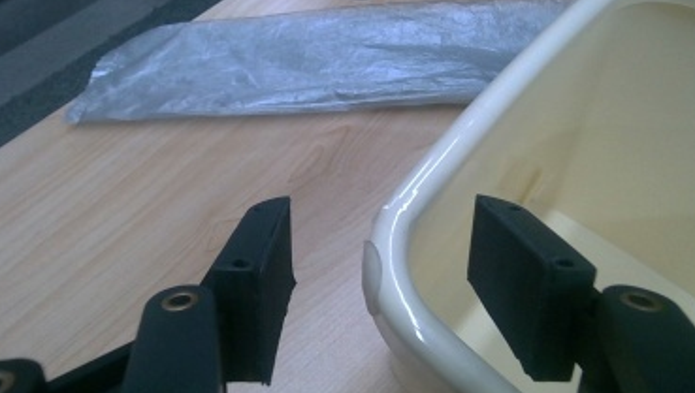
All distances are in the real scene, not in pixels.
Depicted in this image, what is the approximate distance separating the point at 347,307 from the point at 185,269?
0.102m

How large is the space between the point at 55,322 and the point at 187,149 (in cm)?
13.6

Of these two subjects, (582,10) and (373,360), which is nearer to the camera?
(582,10)

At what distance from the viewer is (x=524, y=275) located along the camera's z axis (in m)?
0.079

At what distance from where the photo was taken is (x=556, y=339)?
75mm

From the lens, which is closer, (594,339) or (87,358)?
(594,339)

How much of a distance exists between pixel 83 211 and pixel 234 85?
0.141m

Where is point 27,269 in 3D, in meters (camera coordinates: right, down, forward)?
(-0.203, 0.047, 0.252)

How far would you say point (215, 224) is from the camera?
10.34 inches

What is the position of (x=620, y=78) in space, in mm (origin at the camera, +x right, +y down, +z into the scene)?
(111, -48, 168)

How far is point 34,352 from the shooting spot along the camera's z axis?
227mm

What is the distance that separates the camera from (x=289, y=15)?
0.351 m

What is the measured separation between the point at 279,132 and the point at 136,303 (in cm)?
14.6

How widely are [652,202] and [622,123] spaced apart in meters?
0.049

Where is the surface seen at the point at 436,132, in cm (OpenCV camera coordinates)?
(6.2, -4.5, 29.1)

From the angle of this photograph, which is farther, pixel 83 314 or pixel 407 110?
pixel 407 110

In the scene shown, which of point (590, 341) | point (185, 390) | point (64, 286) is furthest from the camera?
point (64, 286)

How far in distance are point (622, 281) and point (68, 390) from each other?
26.2 cm

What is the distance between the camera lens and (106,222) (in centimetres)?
26.6

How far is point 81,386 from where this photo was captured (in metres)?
0.061

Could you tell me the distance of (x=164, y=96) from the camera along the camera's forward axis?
0.315 meters

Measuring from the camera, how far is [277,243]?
0.086 metres

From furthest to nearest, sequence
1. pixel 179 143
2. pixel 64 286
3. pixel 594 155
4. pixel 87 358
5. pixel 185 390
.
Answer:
pixel 179 143 → pixel 64 286 → pixel 87 358 → pixel 594 155 → pixel 185 390
